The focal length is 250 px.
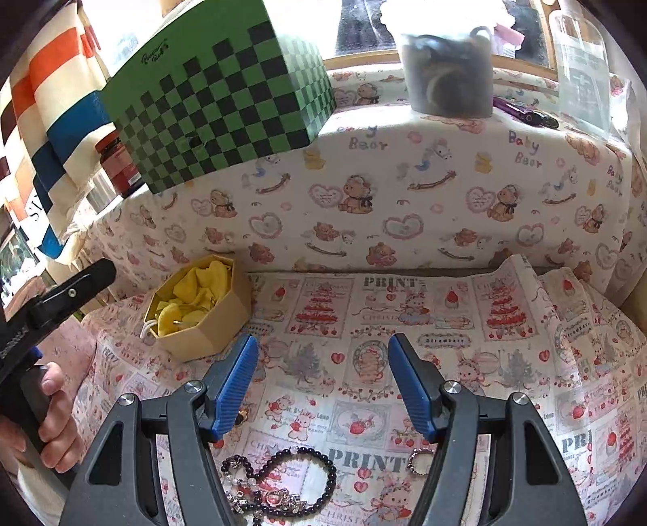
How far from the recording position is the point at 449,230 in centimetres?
20.0

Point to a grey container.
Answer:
(449, 69)

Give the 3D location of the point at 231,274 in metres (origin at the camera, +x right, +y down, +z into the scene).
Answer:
(-0.099, 0.001, 0.256)

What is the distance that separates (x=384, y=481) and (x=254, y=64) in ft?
0.897

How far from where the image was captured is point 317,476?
128 millimetres

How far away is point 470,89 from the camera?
4.91 inches

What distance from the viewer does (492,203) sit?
17.0 centimetres

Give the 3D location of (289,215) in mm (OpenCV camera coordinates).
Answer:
(-32, -54, 228)

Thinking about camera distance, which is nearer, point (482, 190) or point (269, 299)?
point (482, 190)

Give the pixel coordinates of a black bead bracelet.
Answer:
(299,482)

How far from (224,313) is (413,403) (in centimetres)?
18.5

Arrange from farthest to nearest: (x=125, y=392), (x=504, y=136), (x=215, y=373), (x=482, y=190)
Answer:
(x=125, y=392) → (x=482, y=190) → (x=504, y=136) → (x=215, y=373)

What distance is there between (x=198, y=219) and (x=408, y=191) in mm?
218

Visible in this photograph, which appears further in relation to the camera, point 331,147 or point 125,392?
point 125,392

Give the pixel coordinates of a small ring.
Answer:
[419, 461]

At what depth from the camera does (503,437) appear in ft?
0.168

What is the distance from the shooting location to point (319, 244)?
248 mm

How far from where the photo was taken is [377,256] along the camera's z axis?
24.5cm

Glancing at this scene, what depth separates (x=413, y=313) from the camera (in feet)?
0.680

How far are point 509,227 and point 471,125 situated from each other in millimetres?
102
